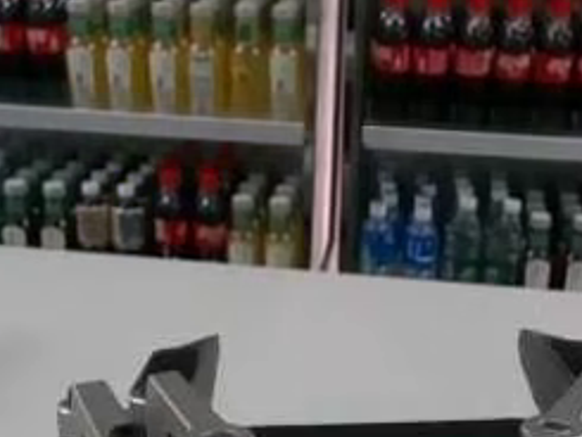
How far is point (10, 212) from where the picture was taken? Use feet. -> ~5.2 feet
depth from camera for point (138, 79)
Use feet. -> ~4.8 feet
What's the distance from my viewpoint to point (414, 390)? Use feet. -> ~1.5 feet
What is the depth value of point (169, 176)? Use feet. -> ~5.0 feet
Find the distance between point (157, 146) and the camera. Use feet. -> ~5.7 feet
